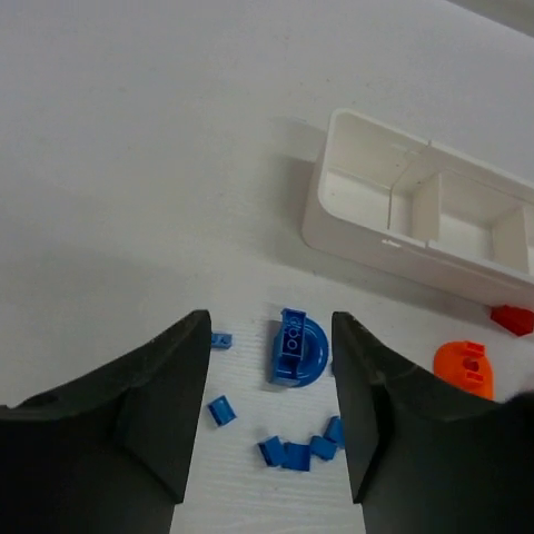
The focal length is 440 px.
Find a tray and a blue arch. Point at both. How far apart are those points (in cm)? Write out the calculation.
Tray: at (358, 223), depth ≈ 29.0 cm
Blue arch: at (299, 350), depth ≈ 28.7 cm
Offset in the image plane ≈ 9.3 cm
Depth offset = 29.0 − 28.7 = 0.3 cm
Distance = √(offset in the image plane² + depth offset²) = √(9.3² + 0.3²) = 9.3 cm
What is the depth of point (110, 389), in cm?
8.1
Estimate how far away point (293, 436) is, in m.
0.283
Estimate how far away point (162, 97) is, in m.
0.350
